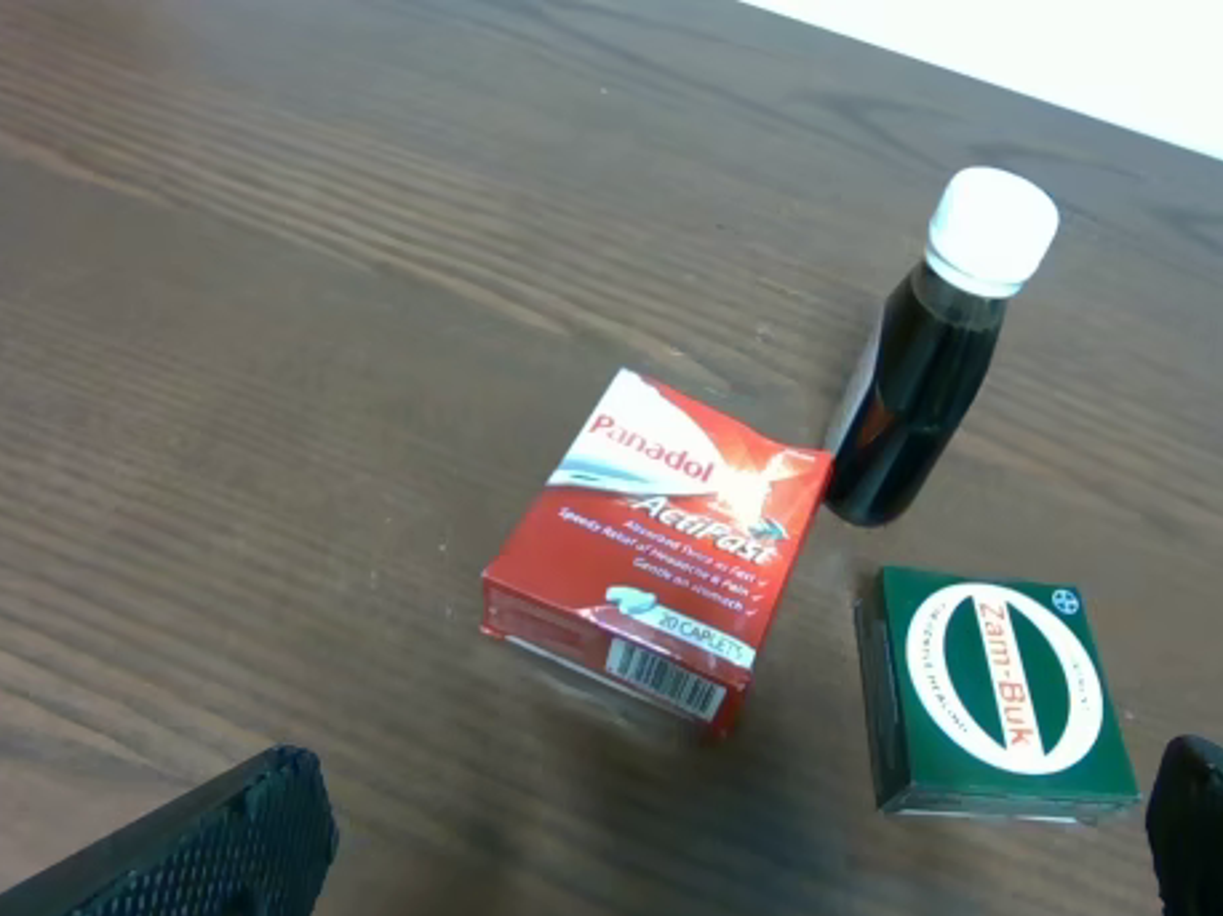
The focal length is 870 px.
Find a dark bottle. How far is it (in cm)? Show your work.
Pixel: (922, 361)
Edges: (846, 520), (1014, 177)
Span in the image = sqrt((1014 - 846)**2 + (520 - 177)**2) = 382 px
True span ~ 11.4 cm
Depth = focal length * true span / span in the image = 870 * 11.4 / 382 = 26.0 cm
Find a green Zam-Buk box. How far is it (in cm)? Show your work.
Pixel: (994, 738)
Edges: (866, 693), (1106, 693)
Span in the image = 1106 - 866 = 240 px
True span ~ 6.5 cm
Depth = focal length * true span / span in the image = 870 * 6.5 / 240 = 23.6 cm
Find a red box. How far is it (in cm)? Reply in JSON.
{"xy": [639, 572], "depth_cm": 22.3}
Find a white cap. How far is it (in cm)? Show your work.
Pixel: (994, 217)
Edges: (966, 290), (1014, 177)
Span in the image = sqrt((1014 - 966)**2 + (290 - 177)**2) = 123 px
True span ~ 3.3 cm
Depth = focal length * true span / span in the image = 870 * 3.3 / 123 = 23.3 cm
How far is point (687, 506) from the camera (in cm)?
24.0
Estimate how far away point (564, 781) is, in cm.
21.6
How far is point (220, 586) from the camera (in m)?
0.228
